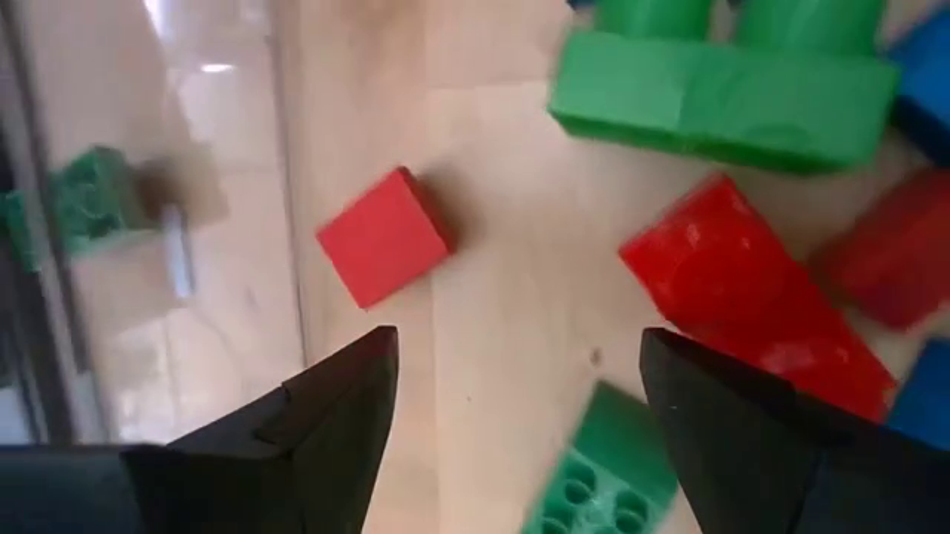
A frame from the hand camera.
Would the red wedge have a bigger row number than the green brick seen at [726, 97] in an image array where row 0 is the top? yes
To slide the small red cube seen at [383, 236] away from the red wedge, which way should I push it, left or right, from the camera's view? left
Working leftmost-first in the camera view, which should be grasped before the other, the red wedge or the small red cube seen at [383, 236]? the small red cube
If the photo were a map with north at the top, would the small red cube seen at [383, 236] be south of the green brick seen at [726, 97]? yes
Suppose the lens is sharp at the distance of the small red cube seen at [383, 236]. Is the green brick seen at [726, 97] blurry from being behind the focus or in front of the focus? in front of the focus
